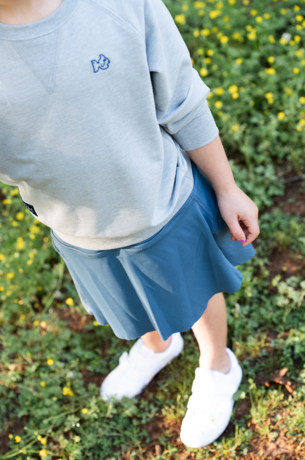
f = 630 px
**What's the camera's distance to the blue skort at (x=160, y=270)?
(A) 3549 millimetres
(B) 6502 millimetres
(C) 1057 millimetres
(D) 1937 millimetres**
C

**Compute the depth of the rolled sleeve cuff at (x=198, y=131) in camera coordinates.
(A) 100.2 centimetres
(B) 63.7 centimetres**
A

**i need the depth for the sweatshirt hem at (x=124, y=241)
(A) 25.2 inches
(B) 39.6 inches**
B

